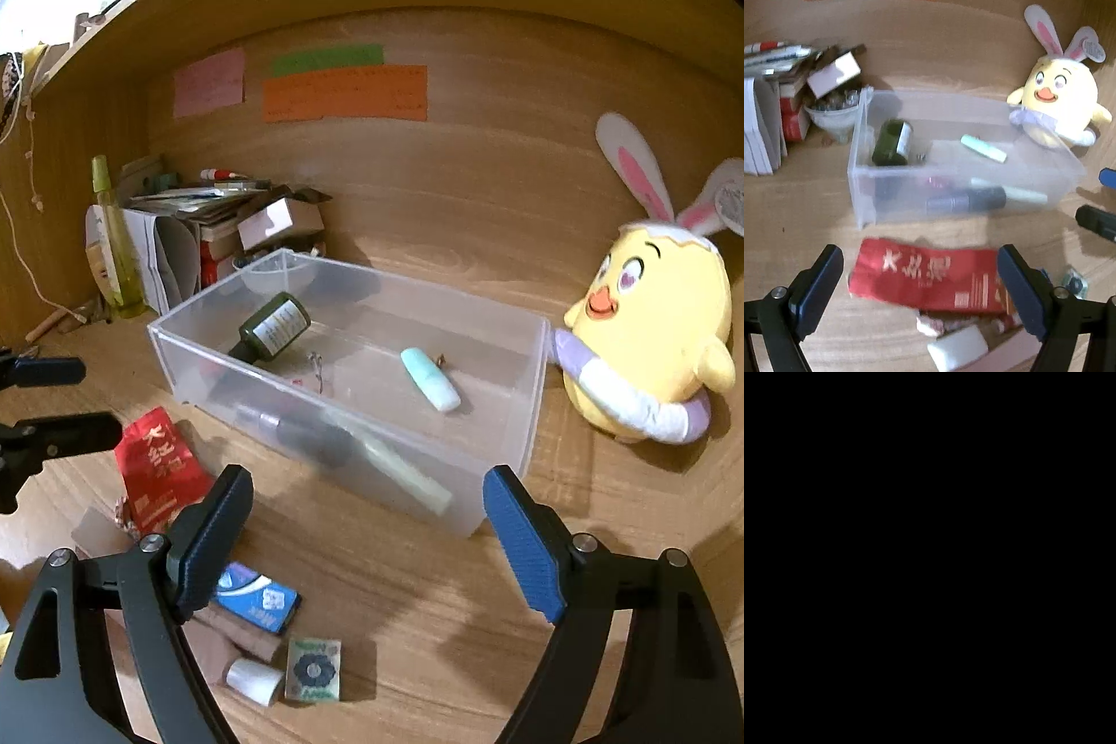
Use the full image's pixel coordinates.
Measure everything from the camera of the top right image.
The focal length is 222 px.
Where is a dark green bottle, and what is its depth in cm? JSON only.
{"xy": [893, 142], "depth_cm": 23.9}
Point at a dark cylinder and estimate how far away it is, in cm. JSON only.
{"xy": [965, 200], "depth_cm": 21.2}
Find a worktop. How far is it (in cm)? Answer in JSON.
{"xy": [776, 243], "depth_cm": 18.5}
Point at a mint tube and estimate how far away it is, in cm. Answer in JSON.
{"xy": [983, 148], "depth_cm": 31.1}
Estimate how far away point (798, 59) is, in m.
0.196
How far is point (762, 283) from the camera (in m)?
0.153
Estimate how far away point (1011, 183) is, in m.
0.202
